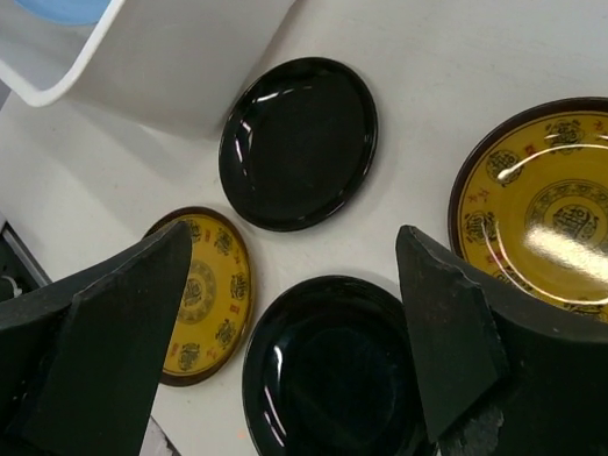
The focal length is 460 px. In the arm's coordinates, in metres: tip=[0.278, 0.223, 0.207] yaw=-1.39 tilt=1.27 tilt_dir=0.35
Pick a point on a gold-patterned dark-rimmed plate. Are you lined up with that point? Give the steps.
Gold-patterned dark-rimmed plate: at (214, 313)
Going straight down, the gripper lands at: (438, 290)
Gap right in the picture ≈ -0.190 m
Gap up in the picture ≈ -0.010 m
Picture right, in the arm's axes = (cos(yaw), sin(yaw)) = (cos(-1.39), sin(-1.39)) = (0.180, -0.984)
Picture up, in the arm's axes = (-sin(yaw), cos(yaw)) = (0.984, 0.180)
Move = gap right · picture right + gap up · picture up = -0.190 · (0.180, -0.984) + (-0.010) · (0.984, 0.180) = (-0.044, 0.185) m
New position = tip + move = (0.278, 0.223) + (-0.044, 0.185) = (0.234, 0.408) m
Length of the move = √((-0.044)² + 0.185²) = 0.190 m
Lined up (within 0.02 m)? 0.190 ≥ 0.02, so no
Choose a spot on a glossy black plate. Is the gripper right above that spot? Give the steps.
Glossy black plate: at (297, 150)
Going straight down, the gripper lands at: (438, 290)
Gap right in the picture ≈ -0.106 m
Gap up in the picture ≈ 0.120 m
Picture right, in the arm's axes = (cos(yaw), sin(yaw)) = (cos(-1.39), sin(-1.39)) = (0.180, -0.984)
Picture up, in the arm's axes = (-sin(yaw), cos(yaw)) = (0.984, 0.180)
Move = gap right · picture right + gap up · picture up = -0.106 · (0.180, -0.984) + 0.120 · (0.984, 0.180) = (0.099, 0.126) m
New position = tip + move = (0.278, 0.223) + (0.099, 0.126) = (0.377, 0.349) m
Length of the move = √(0.099² + 0.126²) = 0.160 m
Lined up (within 0.02 m)? 0.160 ≥ 0.02, so no
